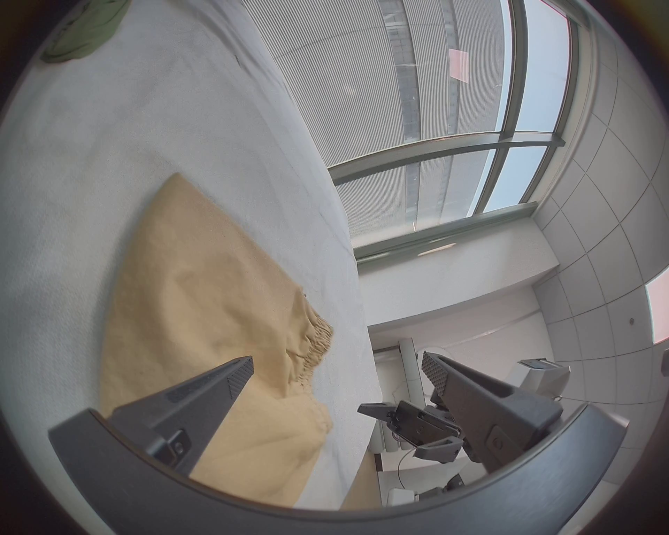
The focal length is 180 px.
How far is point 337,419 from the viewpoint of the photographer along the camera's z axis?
0.292 m

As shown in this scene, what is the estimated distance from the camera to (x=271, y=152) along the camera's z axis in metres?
0.320

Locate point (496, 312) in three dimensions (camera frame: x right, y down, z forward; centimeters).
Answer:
(234.7, 64.5, 200.9)

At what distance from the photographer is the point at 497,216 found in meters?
1.674

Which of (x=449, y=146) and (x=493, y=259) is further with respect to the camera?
(x=493, y=259)

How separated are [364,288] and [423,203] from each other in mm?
1130

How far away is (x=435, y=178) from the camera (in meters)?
1.389

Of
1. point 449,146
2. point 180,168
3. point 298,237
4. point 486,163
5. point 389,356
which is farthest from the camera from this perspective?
point 389,356

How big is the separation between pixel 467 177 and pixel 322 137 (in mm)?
1422

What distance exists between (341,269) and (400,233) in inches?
63.80

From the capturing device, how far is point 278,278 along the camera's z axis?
0.173 meters

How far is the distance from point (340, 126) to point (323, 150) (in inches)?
8.38

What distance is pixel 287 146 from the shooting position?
428mm

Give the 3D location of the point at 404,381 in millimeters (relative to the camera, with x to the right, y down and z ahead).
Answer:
(954, 1551, 2108)

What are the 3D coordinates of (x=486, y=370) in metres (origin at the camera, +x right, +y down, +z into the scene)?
(2.106, 1.419, 1.796)

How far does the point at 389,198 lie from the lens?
5.137 ft

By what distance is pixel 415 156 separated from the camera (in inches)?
44.45

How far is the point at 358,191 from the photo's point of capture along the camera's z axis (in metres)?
1.452

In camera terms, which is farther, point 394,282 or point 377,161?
point 394,282

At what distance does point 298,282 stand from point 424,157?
55.32 inches

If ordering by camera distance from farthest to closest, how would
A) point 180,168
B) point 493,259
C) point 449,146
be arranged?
point 493,259 → point 449,146 → point 180,168

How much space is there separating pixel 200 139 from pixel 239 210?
94mm
